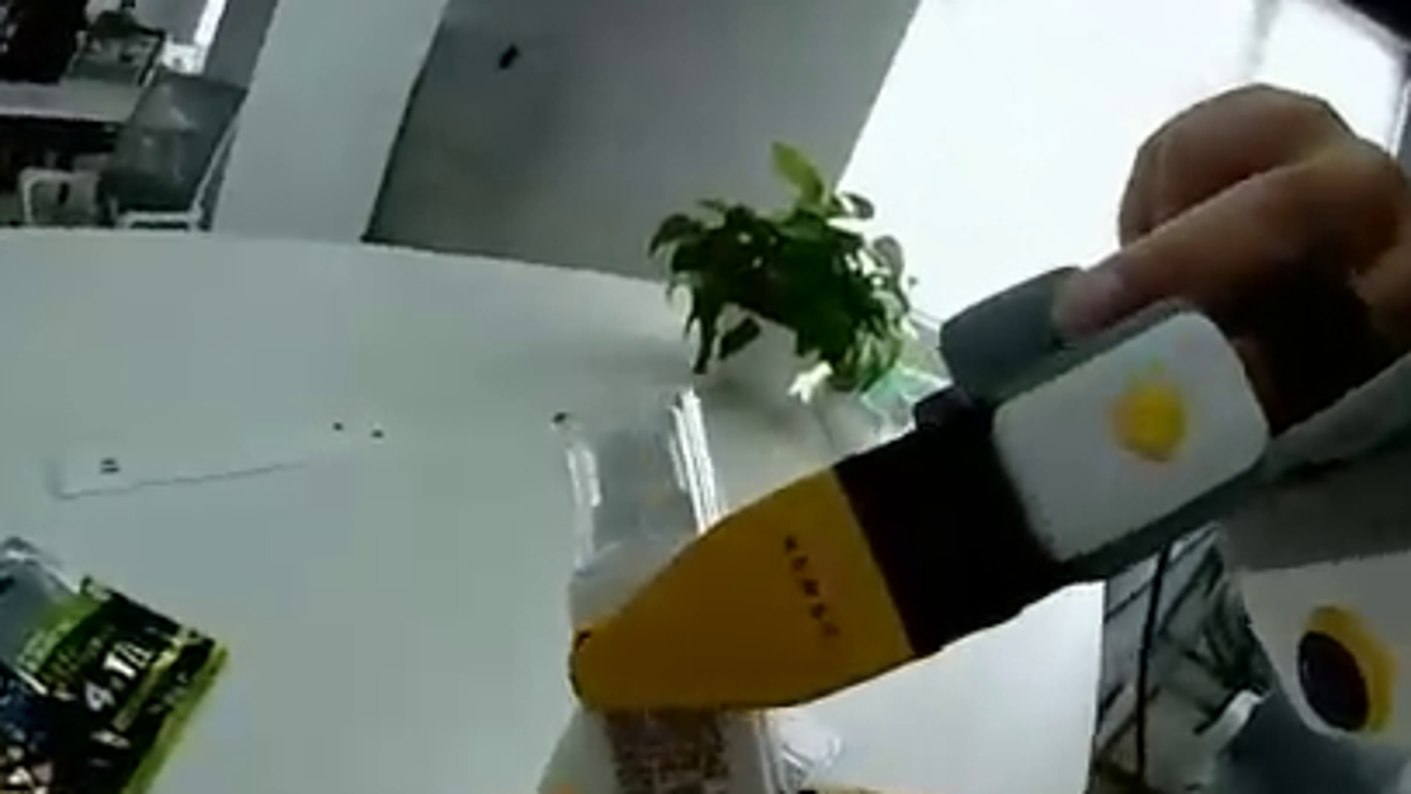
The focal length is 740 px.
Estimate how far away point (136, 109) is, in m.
1.458
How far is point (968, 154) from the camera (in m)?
2.259
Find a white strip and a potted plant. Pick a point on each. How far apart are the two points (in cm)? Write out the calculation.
White strip: at (223, 459), depth ≈ 42.3 cm
Potted plant: at (788, 289), depth ≈ 96.5 cm
Difference across the image ≈ 49.4 cm
Depth difference = 96.5 − 42.3 = 54.2 cm
Straight-line distance = √(difference across the image² + depth difference²) = √(49.4² + 54.2²) = 73.3 cm
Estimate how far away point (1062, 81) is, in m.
2.055
